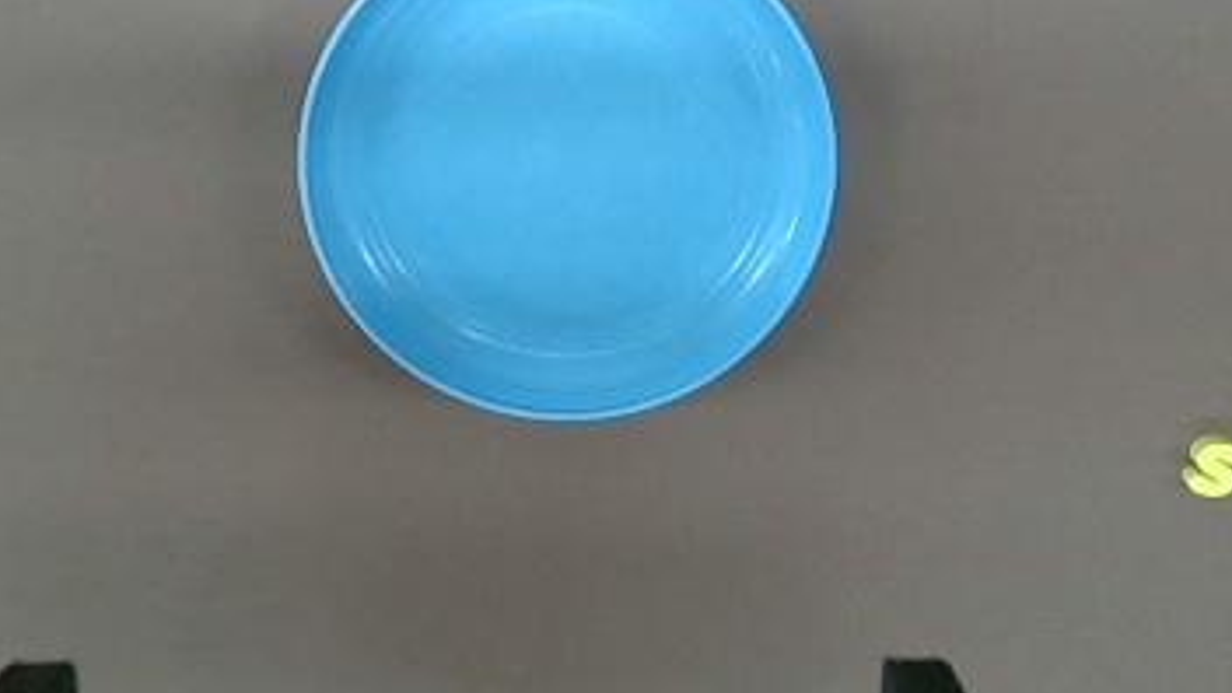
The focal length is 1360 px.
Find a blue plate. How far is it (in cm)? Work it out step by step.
Position in the image: (565, 152)
Edge pixels: (299, 161), (834, 161)
Size in pixels = 834 − 299 = 535 px
Physical size ≈ 19.6 cm
Depth = focal length × physical size ÷ size in pixels = 1360 × 19.6 ÷ 535 = 49.8 cm
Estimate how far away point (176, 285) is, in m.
0.533
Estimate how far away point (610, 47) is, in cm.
50.6
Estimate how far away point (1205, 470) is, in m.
0.555
